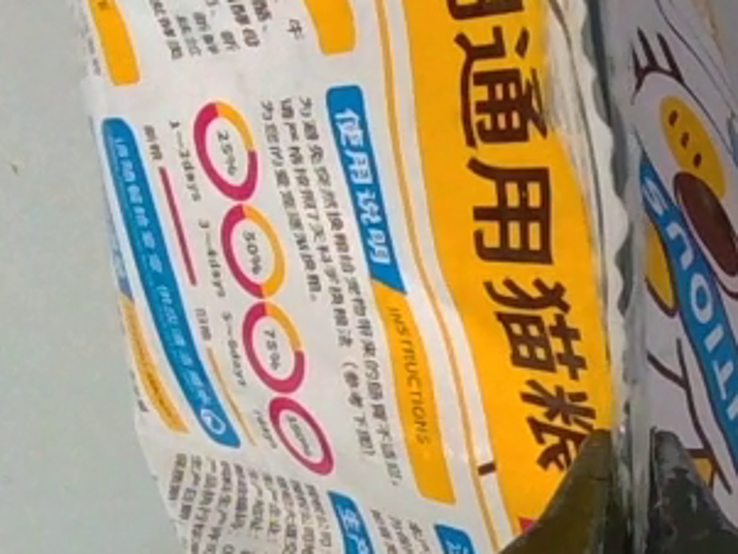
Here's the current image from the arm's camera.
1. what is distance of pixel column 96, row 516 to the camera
approximately 392 mm
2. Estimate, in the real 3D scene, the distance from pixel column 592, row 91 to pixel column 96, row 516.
approximately 303 mm
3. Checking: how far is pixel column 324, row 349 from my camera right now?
approximately 199 mm
